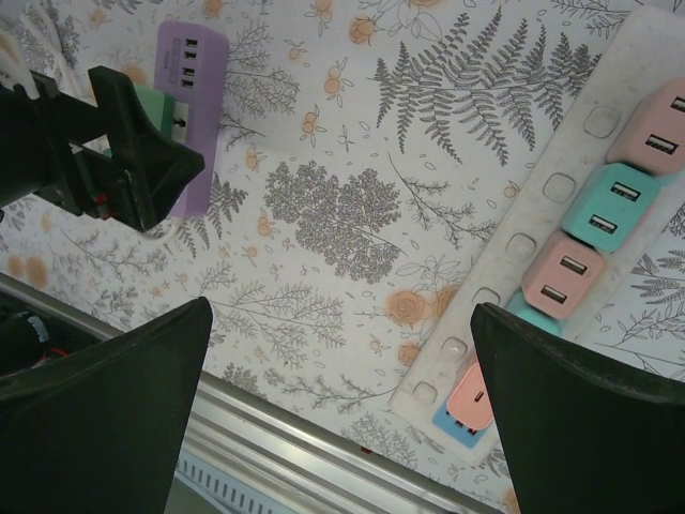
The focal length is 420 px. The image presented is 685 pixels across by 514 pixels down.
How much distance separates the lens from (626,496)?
70mm

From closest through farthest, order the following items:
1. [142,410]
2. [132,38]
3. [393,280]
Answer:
[142,410]
[393,280]
[132,38]

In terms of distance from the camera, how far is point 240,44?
35.2 cm

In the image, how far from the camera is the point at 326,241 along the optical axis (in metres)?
0.35

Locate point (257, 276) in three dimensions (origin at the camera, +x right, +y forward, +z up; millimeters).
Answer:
(-79, 384, -20)

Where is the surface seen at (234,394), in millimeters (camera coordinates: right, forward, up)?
(-110, 420, -139)

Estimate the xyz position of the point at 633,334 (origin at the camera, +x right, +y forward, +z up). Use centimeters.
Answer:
(19.1, 27.6, -5.3)

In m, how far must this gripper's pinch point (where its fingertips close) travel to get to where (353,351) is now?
0.22

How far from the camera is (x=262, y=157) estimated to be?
36.1 cm

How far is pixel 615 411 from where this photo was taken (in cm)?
6.9

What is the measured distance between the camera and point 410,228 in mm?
322

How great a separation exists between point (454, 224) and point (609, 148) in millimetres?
107

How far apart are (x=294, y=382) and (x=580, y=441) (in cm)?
33.1

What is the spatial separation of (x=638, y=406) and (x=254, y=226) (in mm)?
340

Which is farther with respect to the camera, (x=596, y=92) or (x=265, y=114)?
(x=265, y=114)

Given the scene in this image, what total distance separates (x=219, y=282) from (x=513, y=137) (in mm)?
281

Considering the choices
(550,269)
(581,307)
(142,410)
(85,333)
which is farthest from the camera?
(85,333)

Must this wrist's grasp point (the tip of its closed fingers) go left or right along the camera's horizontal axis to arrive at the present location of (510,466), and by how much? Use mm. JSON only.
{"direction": "right", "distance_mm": 47}

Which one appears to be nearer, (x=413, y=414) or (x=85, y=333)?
(x=413, y=414)

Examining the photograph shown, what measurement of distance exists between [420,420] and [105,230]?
1.225 feet

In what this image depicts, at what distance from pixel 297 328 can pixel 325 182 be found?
0.431 feet

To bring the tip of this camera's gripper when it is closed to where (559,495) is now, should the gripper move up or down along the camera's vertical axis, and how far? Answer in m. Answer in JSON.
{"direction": "down", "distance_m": 0.032}

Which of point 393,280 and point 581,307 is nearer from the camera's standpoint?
point 581,307

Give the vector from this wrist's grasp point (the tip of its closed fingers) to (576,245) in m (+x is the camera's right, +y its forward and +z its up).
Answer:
(0.120, 0.064, 0.024)

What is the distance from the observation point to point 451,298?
0.32 metres

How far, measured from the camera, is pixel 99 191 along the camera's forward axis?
26.9 centimetres

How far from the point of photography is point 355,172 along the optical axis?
0.33 metres
